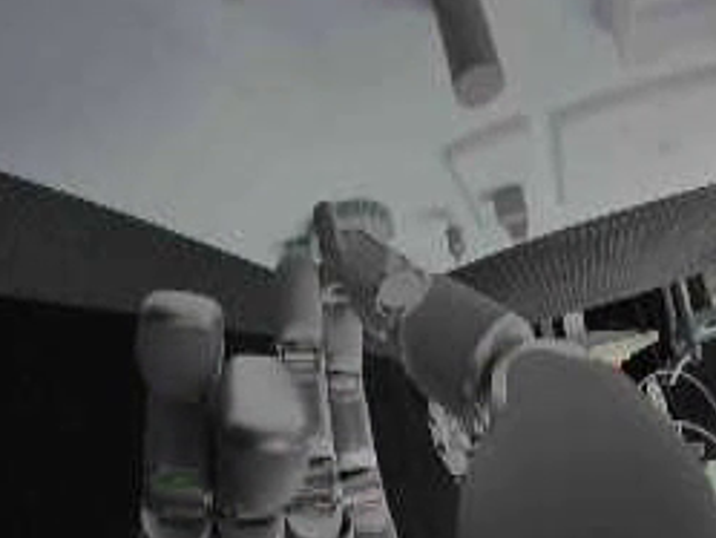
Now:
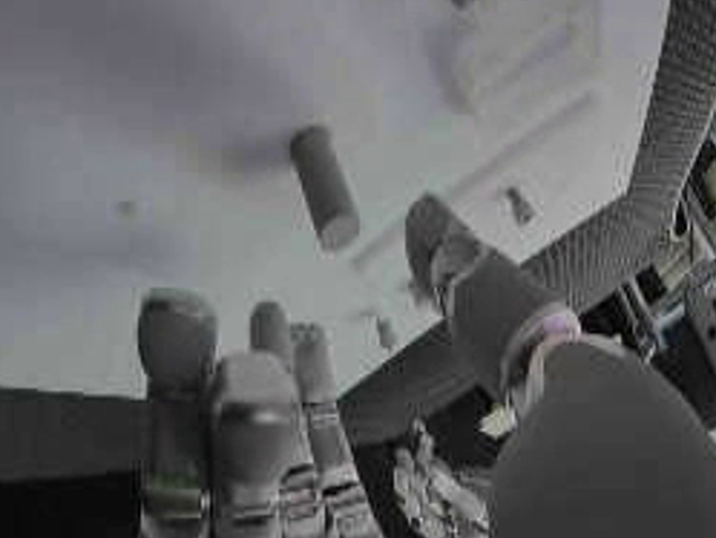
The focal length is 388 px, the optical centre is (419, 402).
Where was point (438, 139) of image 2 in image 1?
[573, 46]
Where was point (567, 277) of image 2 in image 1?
[636, 248]
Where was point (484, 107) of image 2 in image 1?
[626, 32]
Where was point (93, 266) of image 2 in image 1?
[174, 53]
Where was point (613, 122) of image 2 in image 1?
out of view
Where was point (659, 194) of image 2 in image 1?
out of view
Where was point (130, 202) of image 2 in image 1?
out of view
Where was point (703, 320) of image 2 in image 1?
out of view
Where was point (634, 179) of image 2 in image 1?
out of view
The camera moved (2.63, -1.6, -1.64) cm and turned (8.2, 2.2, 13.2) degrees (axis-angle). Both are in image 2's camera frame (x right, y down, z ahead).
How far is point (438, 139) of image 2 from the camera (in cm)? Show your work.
Match in image 1: (573, 46)
Lens distortion: too large to triangulate
Depth ≈ 17.9 cm
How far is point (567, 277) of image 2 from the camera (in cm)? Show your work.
Match in image 1: (636, 248)
Lens distortion: too large to triangulate
Depth ≈ 48.6 cm
